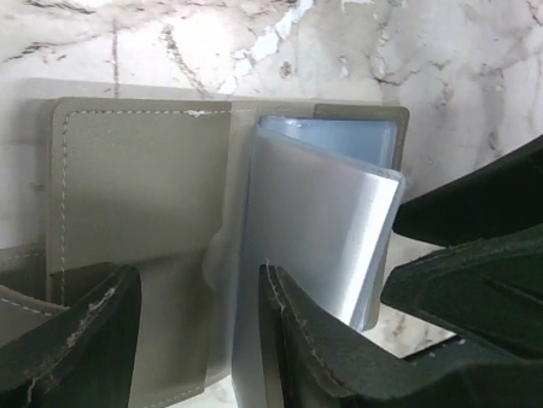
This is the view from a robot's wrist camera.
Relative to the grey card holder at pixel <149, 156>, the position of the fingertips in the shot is lower.
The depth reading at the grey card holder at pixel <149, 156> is 5.8 inches.
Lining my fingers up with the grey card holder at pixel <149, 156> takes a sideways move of 0.6 inches to the left.
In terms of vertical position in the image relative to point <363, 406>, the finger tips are further up.
